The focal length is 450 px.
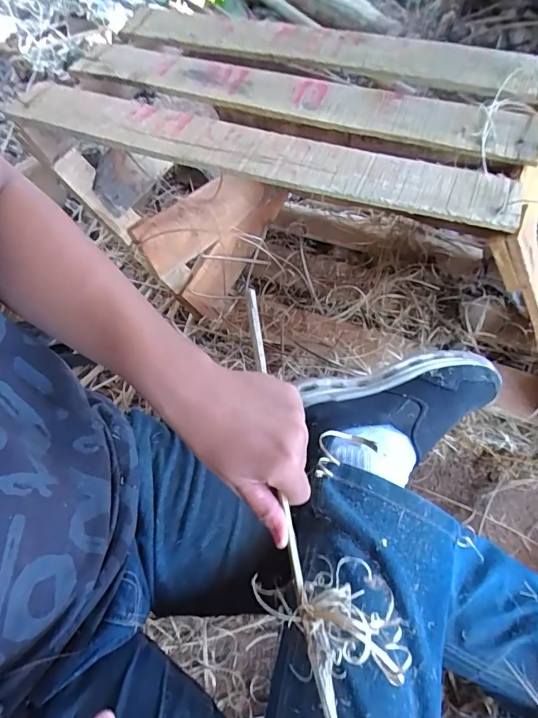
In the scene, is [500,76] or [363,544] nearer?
[363,544]

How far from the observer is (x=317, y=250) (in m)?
0.843

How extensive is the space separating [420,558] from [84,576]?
0.289 m

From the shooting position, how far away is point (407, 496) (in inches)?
16.02

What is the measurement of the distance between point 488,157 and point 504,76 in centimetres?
15.4

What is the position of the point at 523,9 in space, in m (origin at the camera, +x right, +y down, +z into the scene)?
(0.691, -0.937, 1.295)

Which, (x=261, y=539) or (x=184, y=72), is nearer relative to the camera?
(x=261, y=539)

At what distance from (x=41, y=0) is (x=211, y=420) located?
170.4 centimetres

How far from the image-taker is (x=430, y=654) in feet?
1.174

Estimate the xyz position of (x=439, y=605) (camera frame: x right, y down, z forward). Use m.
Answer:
(0.156, 0.226, 0.387)

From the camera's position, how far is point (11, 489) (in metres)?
0.275

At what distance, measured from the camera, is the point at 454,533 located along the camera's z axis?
424 mm

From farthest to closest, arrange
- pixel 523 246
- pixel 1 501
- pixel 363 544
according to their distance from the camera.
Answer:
pixel 523 246 → pixel 363 544 → pixel 1 501

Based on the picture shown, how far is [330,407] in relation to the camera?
18.04 inches

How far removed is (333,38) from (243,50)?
0.404ft

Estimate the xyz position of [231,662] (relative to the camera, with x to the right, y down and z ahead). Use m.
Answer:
(-0.049, 0.391, 0.541)

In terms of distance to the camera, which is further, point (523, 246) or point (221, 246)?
point (221, 246)

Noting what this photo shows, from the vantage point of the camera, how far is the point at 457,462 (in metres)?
0.695

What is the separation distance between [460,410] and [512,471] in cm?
28.8

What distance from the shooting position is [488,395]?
499 millimetres

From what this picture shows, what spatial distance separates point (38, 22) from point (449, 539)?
67.65 inches

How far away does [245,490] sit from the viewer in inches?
12.12

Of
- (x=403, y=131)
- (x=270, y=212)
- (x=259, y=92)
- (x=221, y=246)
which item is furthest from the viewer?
(x=270, y=212)
